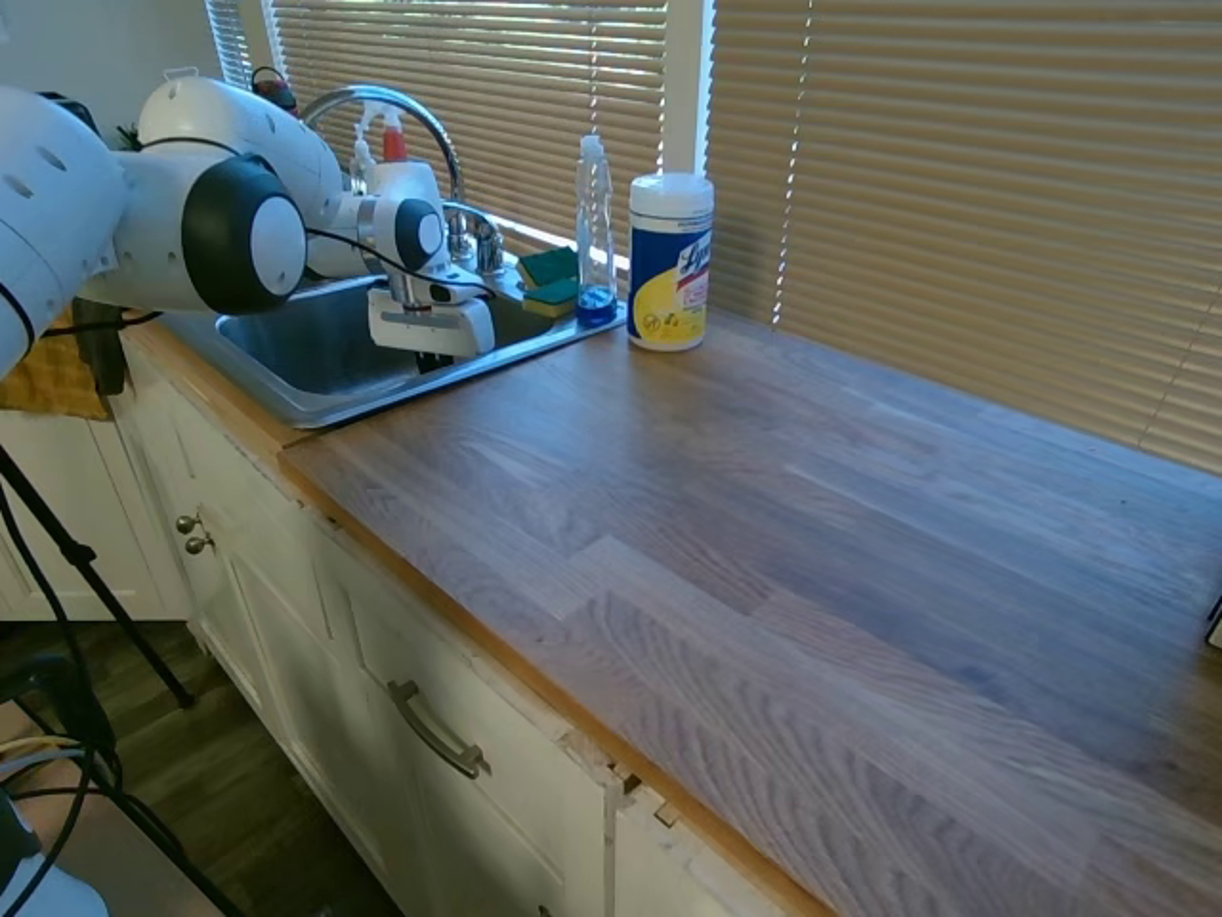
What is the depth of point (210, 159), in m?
0.522
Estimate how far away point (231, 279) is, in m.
0.497
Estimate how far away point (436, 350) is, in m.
1.044
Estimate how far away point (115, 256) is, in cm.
49.2
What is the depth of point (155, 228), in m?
0.485
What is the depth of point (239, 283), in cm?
50.1
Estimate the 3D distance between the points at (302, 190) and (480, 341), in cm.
38.4
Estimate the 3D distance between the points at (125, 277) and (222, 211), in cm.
8.5
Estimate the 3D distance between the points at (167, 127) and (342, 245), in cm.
33.1
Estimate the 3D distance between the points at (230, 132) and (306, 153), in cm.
8.3
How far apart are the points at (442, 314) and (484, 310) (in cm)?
5.6
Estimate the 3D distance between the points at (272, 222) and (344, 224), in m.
0.387
